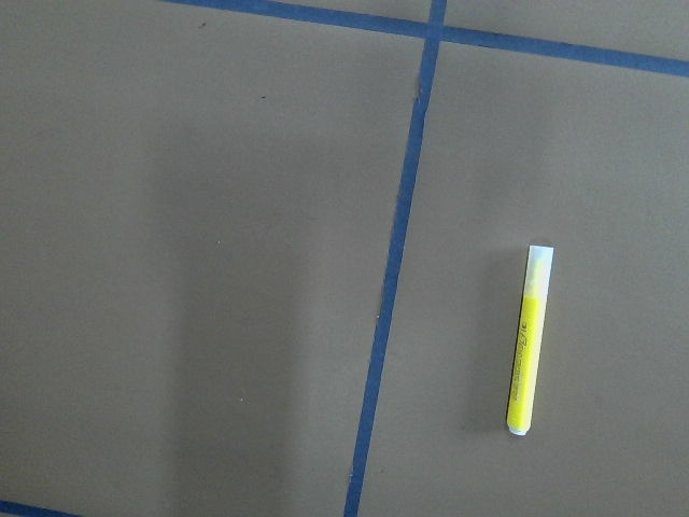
At what distance from the camera does pixel column 173, row 399 appear in mm? Leave out the unit.
=> 368
Tell me the distance from the viewpoint to pixel column 554, row 120. I need it in mm. Leave out the unit.
=> 340
Less than 160 mm between the lens and pixel column 424, row 125?
=> No.
So is pixel column 107, row 171 further from the camera than 510 mm, would you say?
=> No.
Is pixel column 619, row 84 more distant from the camera than 620 mm?
=> No.
